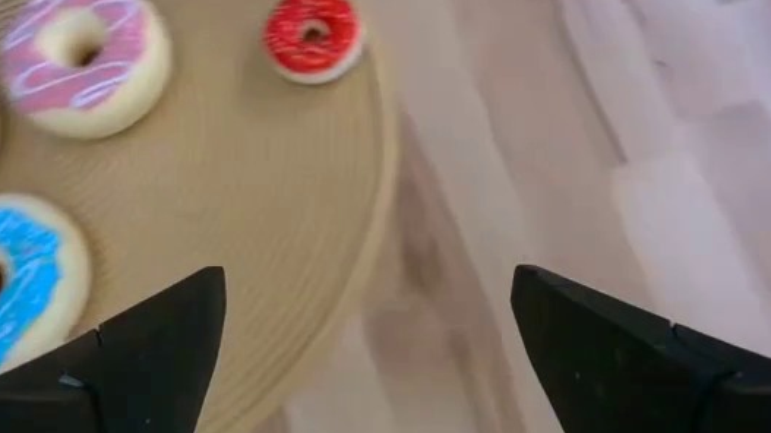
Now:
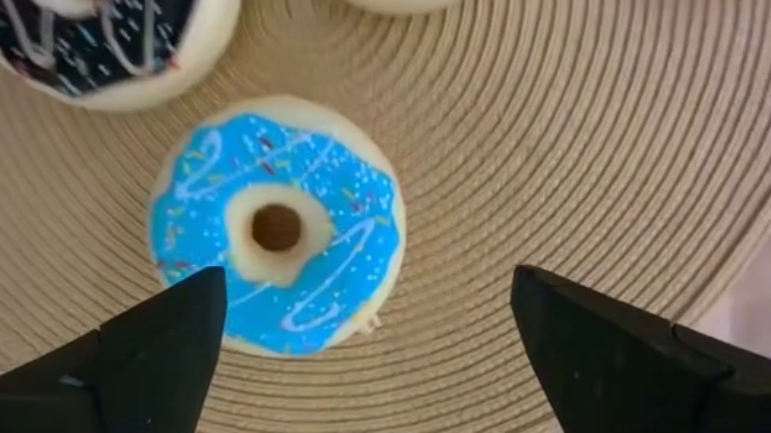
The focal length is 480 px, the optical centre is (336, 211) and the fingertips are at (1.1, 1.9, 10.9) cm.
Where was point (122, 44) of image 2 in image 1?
out of view
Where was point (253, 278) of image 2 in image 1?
out of view
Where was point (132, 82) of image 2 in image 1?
out of view
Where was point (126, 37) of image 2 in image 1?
out of view
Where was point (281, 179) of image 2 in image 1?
out of view
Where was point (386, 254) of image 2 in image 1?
[50, 283]
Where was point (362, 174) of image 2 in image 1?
[34, 229]
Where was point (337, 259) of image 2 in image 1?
[12, 290]
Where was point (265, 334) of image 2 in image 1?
out of view
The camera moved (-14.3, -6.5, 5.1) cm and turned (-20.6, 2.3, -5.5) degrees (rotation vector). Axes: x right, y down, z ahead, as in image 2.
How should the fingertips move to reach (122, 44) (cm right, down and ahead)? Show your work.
Match in image 1: out of view, so can't triangulate
Estimated depth ≈ 13.2 cm
Right of the camera = (x - centre x) * depth / focal length = (122 - 336) * 13.2 / 480 = -5.9 cm
Down from the camera = (y - centre y) * depth / focal length = (44 - 211) * 13.2 / 480 = -4.6 cm
Offset = (right, down, depth) - fingertips = (-5.9, -4.6, 13.2) - (1.1, 1.9, 10.9) = (-7.0, -6.5, 2.3) cm
Between the fingers? no
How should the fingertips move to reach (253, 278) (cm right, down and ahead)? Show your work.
Match in image 1: out of view, so can't triangulate
Estimated depth ≈ 14.2 cm
Right of the camera = (x - centre x) * depth / focal length = (253 - 336) * 14.2 / 480 = -2.5 cm
Down from the camera = (y - centre y) * depth / focal length = (278 - 211) * 14.2 / 480 = 2.0 cm
Offset = (right, down, depth) - fingertips = (-2.5, 2.0, 14.2) - (1.1, 1.9, 10.9) = (-3.6, 0.1, 3.3) cm
Between the fingers? no
